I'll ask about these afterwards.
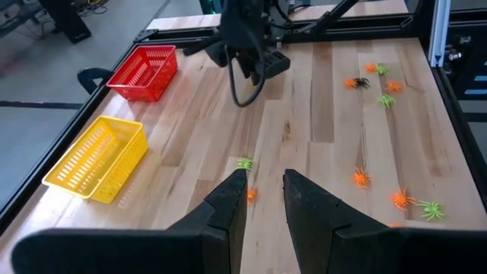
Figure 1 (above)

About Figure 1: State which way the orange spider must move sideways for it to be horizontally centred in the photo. left
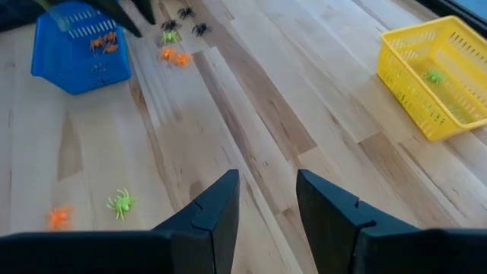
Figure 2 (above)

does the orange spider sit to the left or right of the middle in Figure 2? left
